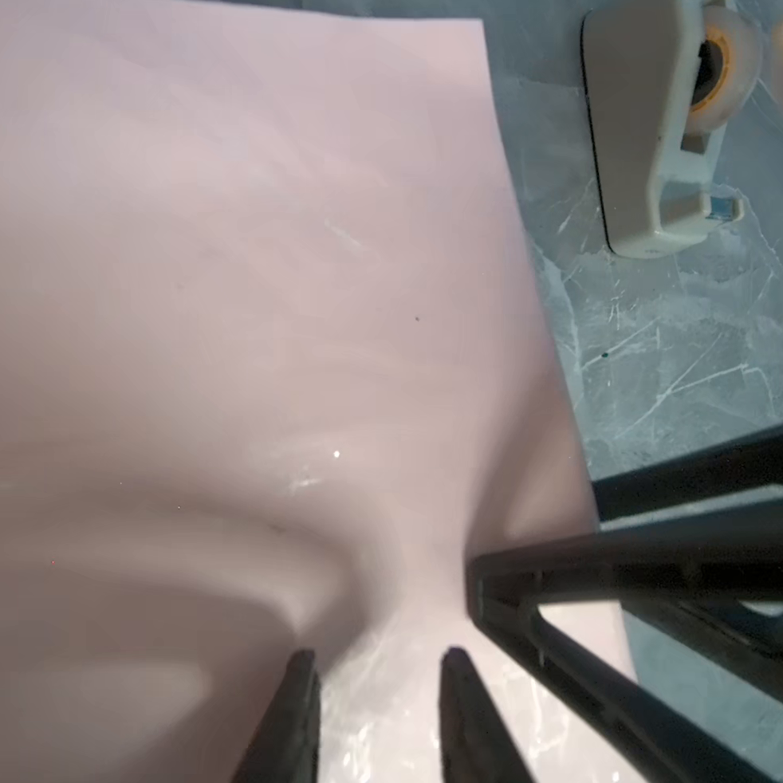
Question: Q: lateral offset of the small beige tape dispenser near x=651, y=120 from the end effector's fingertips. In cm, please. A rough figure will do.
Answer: From here, 13 centimeters to the right.

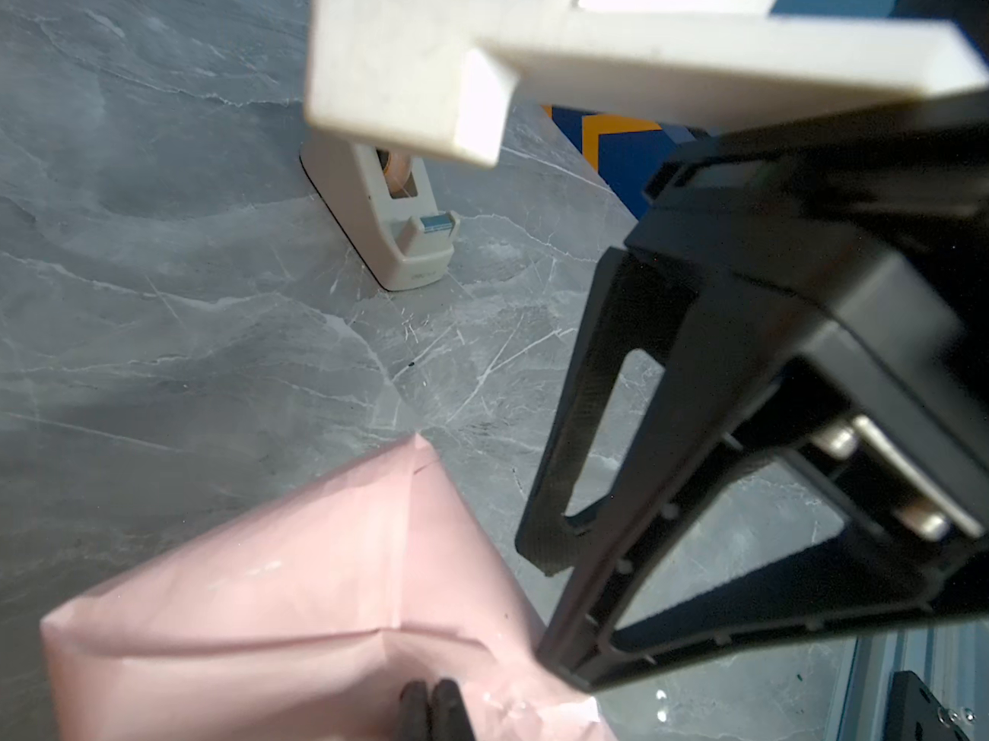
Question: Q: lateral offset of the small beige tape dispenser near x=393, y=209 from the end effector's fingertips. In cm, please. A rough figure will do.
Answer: From here, 2 centimeters to the left.

